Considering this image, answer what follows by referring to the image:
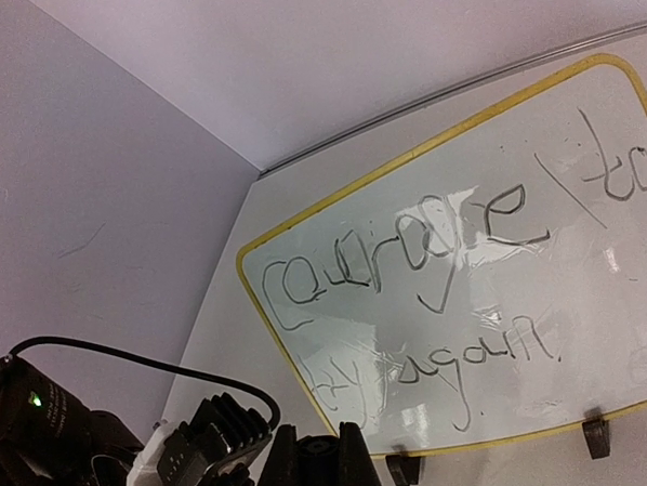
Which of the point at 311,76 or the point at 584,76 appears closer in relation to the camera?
the point at 584,76

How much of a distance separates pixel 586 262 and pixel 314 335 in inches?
7.56

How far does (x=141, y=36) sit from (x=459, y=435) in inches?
32.47

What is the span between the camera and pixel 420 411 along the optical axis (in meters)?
0.248

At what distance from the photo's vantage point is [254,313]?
575 mm

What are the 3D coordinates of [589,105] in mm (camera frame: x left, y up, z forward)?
(-133, 69, 146)

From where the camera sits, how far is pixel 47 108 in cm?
57.8

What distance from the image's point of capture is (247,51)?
2.001 ft

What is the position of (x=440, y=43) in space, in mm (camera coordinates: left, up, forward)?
(-180, 305, 498)

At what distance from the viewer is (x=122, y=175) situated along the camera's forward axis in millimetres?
687

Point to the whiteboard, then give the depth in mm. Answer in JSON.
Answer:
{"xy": [632, 276], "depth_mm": 155}

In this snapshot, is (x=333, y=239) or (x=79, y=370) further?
(x=79, y=370)

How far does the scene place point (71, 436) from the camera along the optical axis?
15.3 centimetres

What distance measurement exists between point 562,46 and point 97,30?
0.874m

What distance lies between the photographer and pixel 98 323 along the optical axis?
1.994 feet

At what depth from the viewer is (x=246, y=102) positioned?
0.732 metres

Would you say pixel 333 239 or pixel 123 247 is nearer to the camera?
pixel 333 239

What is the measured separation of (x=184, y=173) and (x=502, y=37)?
2.249 feet
